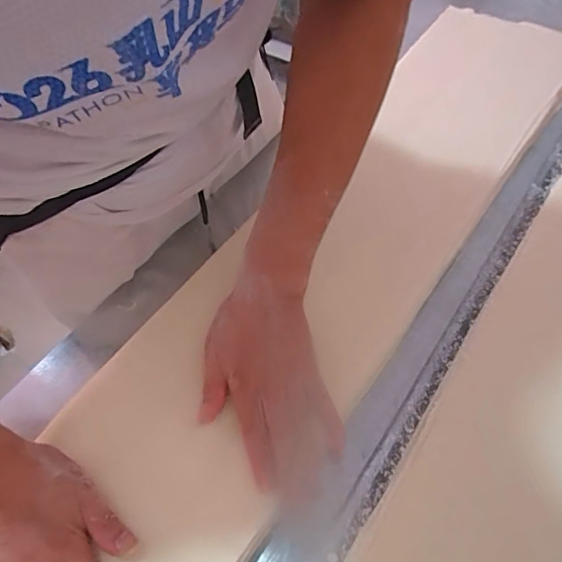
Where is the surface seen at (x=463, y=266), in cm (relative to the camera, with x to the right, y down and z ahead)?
(21.2, -1.2, 56.1)

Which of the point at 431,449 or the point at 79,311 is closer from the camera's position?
the point at 431,449

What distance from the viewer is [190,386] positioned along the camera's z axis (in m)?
0.489

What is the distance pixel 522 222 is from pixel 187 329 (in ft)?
1.327

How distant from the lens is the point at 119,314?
547 mm

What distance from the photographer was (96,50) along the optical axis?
254 millimetres

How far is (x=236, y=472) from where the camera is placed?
421 mm

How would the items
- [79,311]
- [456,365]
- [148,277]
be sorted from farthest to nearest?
[148,277], [79,311], [456,365]

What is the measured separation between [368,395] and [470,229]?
9.50 inches

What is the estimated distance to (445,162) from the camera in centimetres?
62.2

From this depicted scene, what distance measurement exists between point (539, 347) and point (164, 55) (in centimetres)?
45.0

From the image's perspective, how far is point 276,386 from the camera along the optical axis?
41.7 centimetres

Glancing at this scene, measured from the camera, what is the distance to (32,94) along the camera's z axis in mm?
264

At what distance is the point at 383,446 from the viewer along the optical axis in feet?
1.341

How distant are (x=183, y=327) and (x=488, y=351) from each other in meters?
0.324

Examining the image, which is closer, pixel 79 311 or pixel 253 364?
pixel 253 364

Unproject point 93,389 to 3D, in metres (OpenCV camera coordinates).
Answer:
(-0.193, 0.114, 0.476)

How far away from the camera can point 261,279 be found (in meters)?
0.429

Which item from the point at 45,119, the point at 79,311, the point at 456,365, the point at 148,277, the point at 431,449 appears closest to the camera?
the point at 45,119

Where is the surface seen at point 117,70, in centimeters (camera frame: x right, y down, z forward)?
(-8.9, -11.1, 27.2)

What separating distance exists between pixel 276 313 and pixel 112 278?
21.4 cm

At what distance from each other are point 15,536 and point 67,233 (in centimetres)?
27.0
